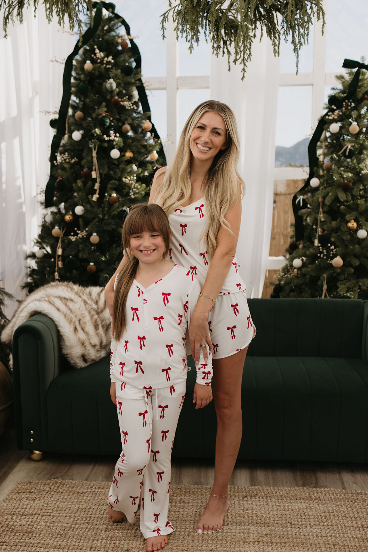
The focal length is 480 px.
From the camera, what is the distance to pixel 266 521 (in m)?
1.89

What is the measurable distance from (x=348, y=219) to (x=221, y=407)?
1940 millimetres

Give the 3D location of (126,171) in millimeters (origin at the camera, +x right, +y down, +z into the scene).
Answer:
(-392, -713, 3270)

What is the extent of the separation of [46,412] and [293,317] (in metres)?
1.45

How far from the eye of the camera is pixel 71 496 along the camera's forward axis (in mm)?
2035

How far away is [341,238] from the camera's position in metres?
3.32

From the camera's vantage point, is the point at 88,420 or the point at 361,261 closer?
the point at 88,420

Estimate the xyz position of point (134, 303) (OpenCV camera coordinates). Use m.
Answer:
(-0.17, 0.09, 1.63)

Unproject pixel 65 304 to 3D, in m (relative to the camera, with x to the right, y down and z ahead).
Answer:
(-0.63, 0.15, 2.54)

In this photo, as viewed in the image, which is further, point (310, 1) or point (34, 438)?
point (34, 438)

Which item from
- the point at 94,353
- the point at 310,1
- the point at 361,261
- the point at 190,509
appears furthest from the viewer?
the point at 361,261

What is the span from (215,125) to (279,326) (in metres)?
1.47

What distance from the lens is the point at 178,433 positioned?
2.25m

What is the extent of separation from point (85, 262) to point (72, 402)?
1292 mm

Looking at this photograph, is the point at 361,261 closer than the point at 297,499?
No

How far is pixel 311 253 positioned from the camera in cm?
335

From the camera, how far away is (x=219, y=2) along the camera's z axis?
1553 mm

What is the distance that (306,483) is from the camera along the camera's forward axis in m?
2.18

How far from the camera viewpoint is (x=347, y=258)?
3268 mm

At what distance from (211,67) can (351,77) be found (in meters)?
1.06

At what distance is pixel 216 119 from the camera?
5.45ft

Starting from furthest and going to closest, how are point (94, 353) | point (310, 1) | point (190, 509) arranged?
point (94, 353), point (190, 509), point (310, 1)

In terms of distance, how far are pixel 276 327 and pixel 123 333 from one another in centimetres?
137
